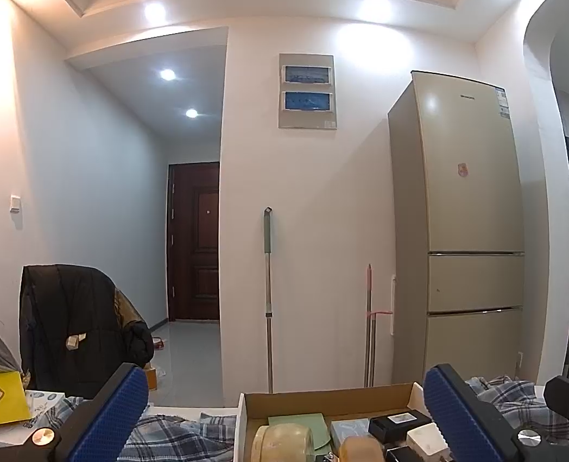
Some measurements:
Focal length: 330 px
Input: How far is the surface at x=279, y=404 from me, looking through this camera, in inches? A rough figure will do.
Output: 15
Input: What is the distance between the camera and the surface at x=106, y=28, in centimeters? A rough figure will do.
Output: 174
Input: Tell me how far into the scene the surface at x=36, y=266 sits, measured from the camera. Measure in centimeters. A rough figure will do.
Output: 119
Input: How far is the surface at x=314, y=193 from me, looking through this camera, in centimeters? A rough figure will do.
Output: 178
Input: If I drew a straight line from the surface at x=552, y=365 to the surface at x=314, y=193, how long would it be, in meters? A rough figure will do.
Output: 1.67
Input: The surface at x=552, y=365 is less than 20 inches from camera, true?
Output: no
